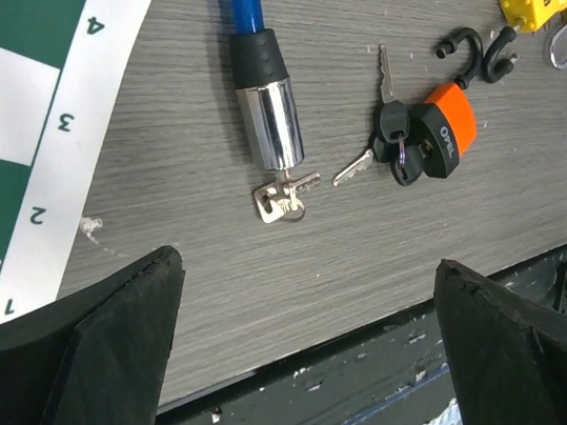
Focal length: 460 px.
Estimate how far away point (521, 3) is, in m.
0.294
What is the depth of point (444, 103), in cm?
27.2
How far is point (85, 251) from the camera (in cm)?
18.7
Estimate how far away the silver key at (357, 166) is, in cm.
27.6
